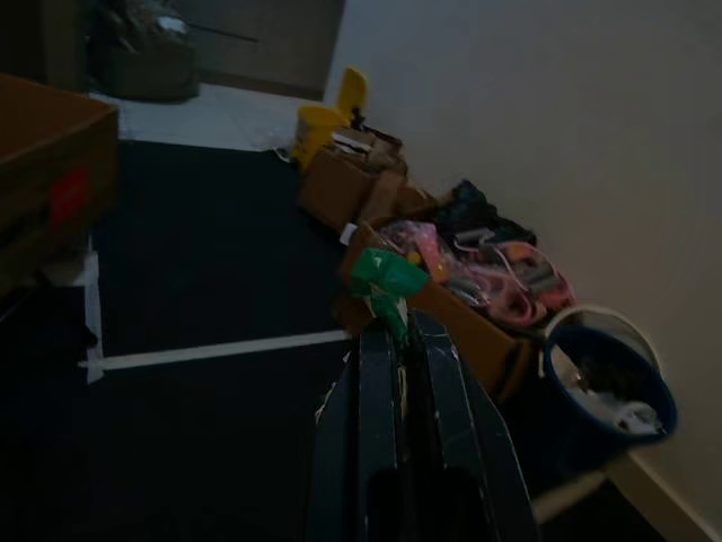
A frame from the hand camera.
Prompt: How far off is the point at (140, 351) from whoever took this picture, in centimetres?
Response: 99.3

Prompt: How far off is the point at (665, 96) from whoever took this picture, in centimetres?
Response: 95.6

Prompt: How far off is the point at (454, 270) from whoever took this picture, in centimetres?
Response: 103.9

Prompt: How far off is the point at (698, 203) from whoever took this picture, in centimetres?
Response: 91.7

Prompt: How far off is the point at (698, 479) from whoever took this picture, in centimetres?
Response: 93.6

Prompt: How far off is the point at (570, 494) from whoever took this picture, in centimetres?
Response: 99.2

